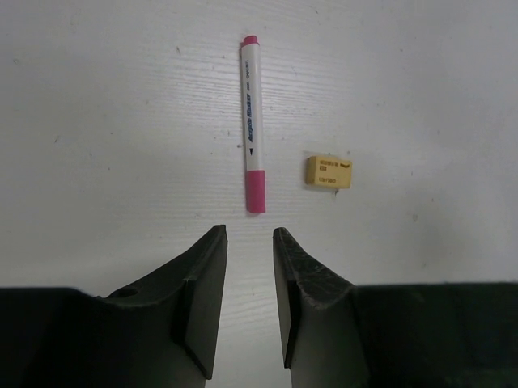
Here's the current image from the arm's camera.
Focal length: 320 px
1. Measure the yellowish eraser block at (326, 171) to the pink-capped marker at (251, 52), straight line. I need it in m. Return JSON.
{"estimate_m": 0.099}
